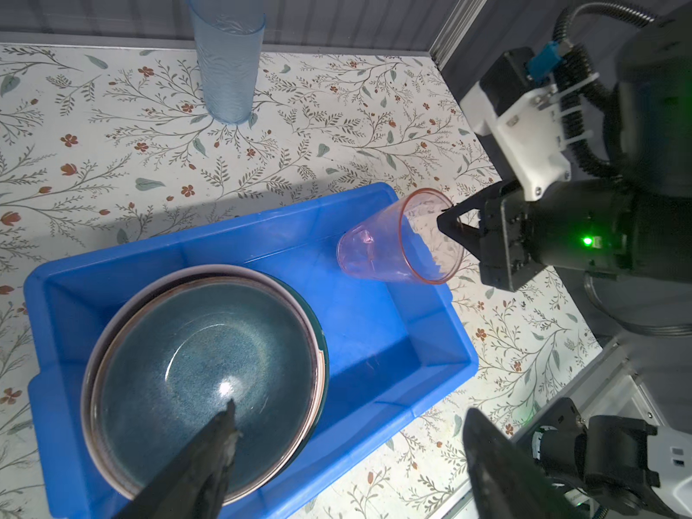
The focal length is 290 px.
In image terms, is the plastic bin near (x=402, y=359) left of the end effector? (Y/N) N
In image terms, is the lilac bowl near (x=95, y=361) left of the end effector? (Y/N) Y
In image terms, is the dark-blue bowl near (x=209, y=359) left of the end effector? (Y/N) Y
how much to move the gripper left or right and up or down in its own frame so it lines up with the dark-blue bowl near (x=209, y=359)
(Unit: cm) 11.6 centimeters left / 9.6 centimeters down
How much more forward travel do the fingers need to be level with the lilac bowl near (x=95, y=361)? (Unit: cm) ~7.5 centimeters
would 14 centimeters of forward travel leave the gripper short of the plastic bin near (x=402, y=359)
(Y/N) Y
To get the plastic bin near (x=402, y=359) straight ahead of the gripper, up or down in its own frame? down
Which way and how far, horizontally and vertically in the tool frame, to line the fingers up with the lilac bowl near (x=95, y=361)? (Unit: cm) 15.3 centimeters left / 4.5 centimeters down
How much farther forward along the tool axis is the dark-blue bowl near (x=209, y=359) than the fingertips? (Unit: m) ~0.128 meters
